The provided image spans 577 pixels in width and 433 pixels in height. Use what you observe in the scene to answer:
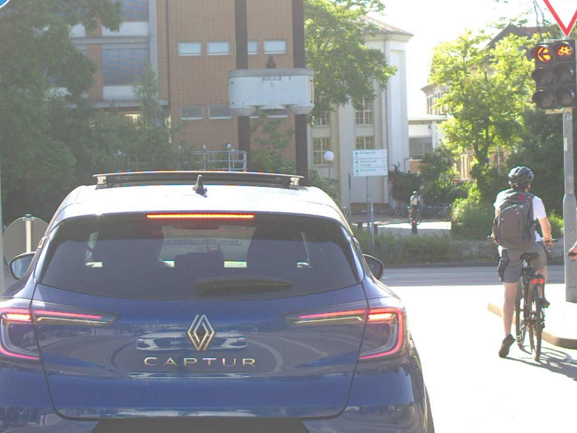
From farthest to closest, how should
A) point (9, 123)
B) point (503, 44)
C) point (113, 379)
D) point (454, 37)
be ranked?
point (454, 37)
point (503, 44)
point (9, 123)
point (113, 379)

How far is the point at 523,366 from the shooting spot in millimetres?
12323

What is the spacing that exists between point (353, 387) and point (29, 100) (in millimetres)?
48559

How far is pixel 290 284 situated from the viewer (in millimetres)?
4944

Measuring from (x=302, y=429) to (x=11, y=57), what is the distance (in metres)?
50.8

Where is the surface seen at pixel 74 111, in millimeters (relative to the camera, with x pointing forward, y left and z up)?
(63684, 9847, 4817)

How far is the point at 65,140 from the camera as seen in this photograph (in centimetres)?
5425

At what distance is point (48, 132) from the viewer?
2136 inches

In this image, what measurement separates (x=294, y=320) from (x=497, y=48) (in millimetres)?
67929

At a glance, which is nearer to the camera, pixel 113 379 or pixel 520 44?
pixel 113 379

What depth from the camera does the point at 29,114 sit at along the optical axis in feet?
171

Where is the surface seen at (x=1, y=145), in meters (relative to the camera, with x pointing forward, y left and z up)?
(52.87, 10.95, 2.70)

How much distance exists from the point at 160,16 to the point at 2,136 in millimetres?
28579

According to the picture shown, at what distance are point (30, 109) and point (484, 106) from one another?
102 feet

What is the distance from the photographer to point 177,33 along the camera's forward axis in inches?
3119

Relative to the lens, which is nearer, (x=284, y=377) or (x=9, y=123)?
(x=284, y=377)

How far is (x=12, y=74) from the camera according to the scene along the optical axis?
53.0 m

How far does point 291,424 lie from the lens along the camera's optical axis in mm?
4860

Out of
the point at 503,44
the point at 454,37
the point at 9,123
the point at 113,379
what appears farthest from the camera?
the point at 454,37

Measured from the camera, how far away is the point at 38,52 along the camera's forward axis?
53.7 metres

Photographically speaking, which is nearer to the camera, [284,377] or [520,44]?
[284,377]

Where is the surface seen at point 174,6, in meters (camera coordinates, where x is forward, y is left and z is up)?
(79.18, 6.50, 11.91)

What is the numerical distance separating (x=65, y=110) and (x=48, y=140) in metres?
9.32
